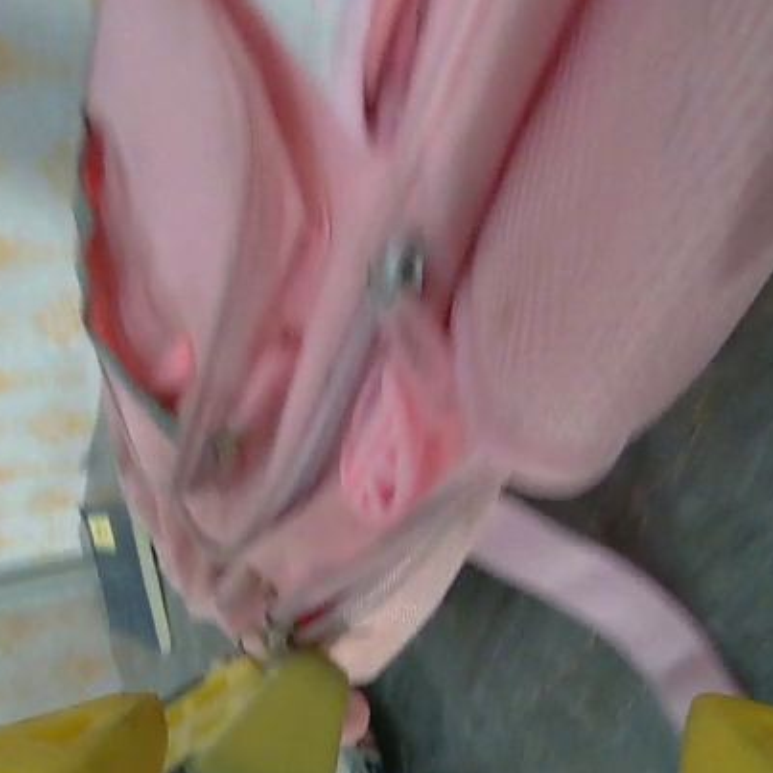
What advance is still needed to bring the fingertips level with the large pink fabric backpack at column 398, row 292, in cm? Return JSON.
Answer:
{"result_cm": 7.4}
